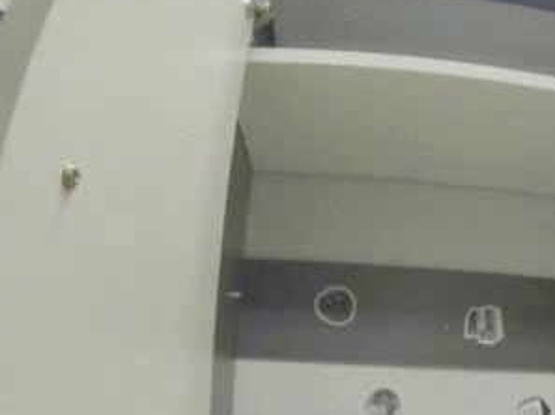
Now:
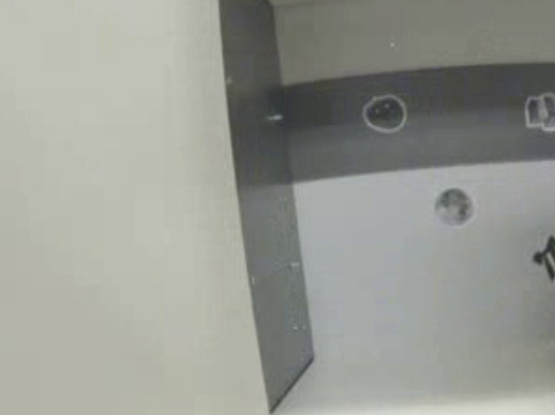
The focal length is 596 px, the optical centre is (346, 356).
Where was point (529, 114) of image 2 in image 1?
[468, 325]
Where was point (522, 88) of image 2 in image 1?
[467, 298]
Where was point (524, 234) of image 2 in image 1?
out of view
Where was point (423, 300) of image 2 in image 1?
out of view
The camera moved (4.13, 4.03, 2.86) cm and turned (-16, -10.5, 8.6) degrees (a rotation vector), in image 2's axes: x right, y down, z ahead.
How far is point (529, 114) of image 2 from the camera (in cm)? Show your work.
Match in image 1: (468, 325)
Lens distortion: too large to triangulate
Depth by eye ≈ 56.7 cm
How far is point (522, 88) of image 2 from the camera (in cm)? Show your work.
Match in image 1: (467, 298)
Lens distortion: too large to triangulate
Depth by eye ≈ 56.0 cm
